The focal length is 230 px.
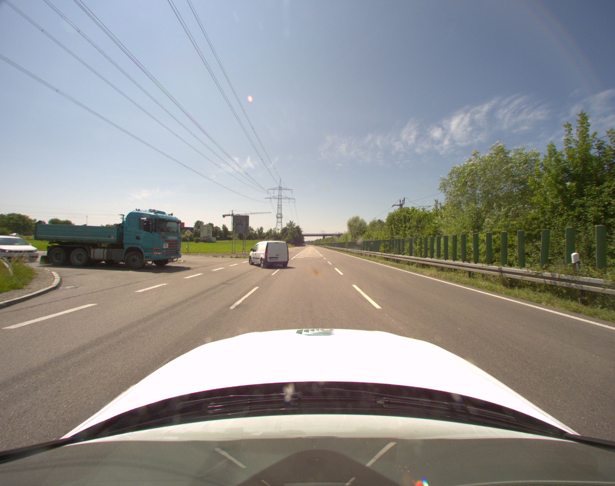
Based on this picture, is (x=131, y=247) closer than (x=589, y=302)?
No

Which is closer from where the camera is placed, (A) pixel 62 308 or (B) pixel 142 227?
(A) pixel 62 308

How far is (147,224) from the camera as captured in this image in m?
13.1

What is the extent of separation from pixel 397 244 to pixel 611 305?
12.8 metres

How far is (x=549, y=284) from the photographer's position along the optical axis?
253 inches

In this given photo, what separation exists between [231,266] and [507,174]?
1723cm

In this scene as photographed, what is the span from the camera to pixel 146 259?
13.2 m

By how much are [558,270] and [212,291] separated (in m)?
9.80

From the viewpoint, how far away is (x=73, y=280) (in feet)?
31.0

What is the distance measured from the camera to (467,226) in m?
13.0

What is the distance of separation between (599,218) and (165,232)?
1898cm

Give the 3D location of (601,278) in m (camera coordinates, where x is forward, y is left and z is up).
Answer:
(5.10, -6.42, -0.80)

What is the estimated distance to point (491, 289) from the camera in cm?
755

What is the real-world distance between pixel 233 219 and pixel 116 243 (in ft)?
64.5

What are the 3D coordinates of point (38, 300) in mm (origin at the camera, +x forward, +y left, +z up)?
(6491, 7701, -1640)

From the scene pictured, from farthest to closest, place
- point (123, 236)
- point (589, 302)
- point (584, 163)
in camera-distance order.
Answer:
point (123, 236)
point (584, 163)
point (589, 302)

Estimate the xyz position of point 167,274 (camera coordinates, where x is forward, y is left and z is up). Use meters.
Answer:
(11.94, 7.51, -1.68)

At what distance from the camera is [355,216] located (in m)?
48.3

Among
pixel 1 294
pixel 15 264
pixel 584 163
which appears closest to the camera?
pixel 1 294

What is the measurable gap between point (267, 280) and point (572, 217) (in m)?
11.5

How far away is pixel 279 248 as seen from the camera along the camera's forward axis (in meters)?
14.8

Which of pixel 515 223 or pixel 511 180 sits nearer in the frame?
pixel 515 223

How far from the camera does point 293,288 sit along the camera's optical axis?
7.89 m
